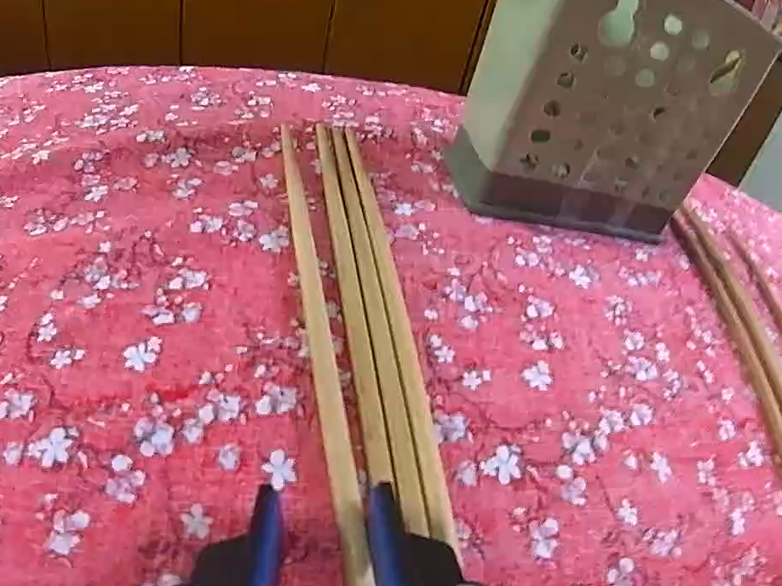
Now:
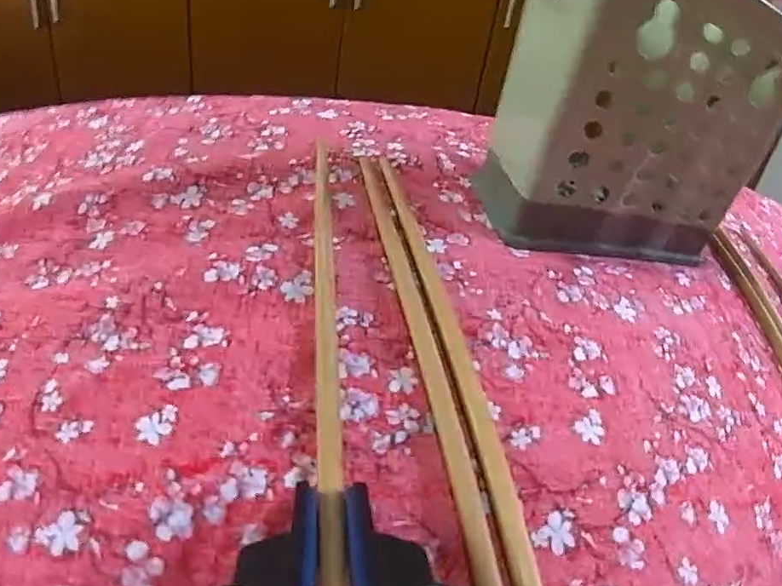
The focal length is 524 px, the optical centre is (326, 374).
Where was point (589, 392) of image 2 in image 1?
[539, 345]
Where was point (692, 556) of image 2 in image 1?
[633, 499]
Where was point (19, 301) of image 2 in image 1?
[18, 246]
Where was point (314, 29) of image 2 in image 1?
[305, 6]
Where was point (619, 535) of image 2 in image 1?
[563, 472]
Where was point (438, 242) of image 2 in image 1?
[406, 206]
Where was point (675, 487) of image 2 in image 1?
[618, 436]
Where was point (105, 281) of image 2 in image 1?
[98, 229]
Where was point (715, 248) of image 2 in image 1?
[676, 229]
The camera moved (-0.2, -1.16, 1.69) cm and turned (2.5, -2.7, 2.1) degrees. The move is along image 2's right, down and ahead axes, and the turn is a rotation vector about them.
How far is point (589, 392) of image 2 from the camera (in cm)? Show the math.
Match in image 1: (539, 345)
Lens distortion: too large to triangulate
Depth by eye ≈ 15.9 cm
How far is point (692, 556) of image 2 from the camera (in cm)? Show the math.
Match in image 1: (633, 499)
Lens distortion: too large to triangulate
Depth by eye ≈ 12.3 cm
